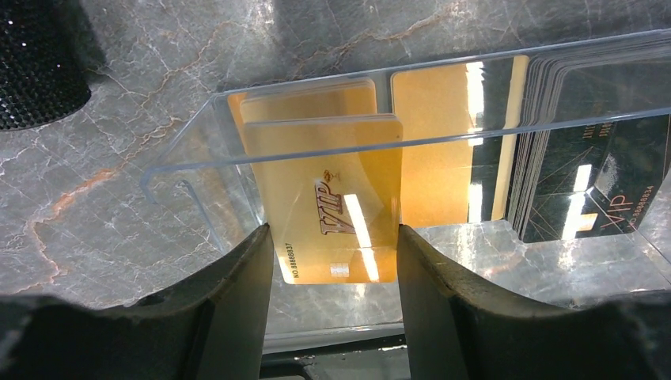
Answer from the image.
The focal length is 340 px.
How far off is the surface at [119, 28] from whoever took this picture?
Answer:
About 13.4cm
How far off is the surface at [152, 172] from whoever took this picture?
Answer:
About 17.5cm
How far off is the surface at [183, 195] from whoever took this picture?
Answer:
About 18.5cm
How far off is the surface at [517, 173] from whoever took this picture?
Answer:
About 16.3cm
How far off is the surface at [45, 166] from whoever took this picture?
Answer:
About 17.4cm
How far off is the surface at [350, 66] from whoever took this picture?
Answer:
About 14.2cm
